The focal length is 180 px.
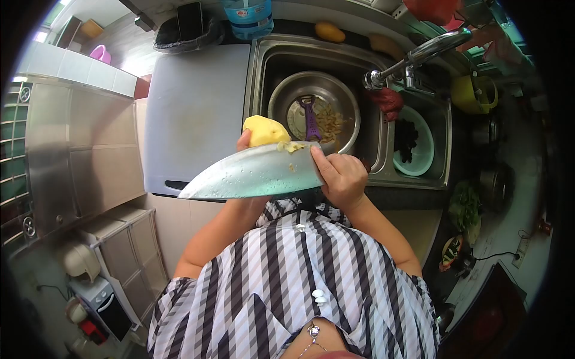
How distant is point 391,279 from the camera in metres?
0.173

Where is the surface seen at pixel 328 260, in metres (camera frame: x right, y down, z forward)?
(0.062, 0.096, 0.201)

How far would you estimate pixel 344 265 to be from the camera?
19.3 cm

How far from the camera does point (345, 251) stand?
0.207 metres

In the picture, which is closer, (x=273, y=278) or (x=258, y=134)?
(x=273, y=278)

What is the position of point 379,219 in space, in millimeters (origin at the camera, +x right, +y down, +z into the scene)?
(201, 76, 315)

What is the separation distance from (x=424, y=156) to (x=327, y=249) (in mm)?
722

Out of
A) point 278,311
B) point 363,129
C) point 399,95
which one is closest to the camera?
point 278,311

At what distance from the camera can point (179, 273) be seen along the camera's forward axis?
0.893 ft

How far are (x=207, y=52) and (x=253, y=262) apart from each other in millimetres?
536

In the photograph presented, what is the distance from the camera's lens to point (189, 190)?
0.637 feet

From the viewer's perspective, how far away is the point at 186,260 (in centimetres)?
30.0

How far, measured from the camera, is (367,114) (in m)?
0.603

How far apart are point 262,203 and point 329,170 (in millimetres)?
124

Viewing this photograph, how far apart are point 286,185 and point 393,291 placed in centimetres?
20.5

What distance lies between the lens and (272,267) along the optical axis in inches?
7.43

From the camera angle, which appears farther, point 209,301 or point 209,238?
point 209,238

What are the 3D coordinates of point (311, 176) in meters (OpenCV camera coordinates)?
(0.054, -0.007, 0.282)

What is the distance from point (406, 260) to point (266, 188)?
30.8 cm

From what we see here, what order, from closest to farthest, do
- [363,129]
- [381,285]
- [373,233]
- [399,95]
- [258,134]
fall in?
[381,285], [258,134], [373,233], [399,95], [363,129]

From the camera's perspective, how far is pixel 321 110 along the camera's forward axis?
0.684 m

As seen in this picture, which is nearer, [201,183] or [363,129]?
[201,183]

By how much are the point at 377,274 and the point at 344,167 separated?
17.1cm
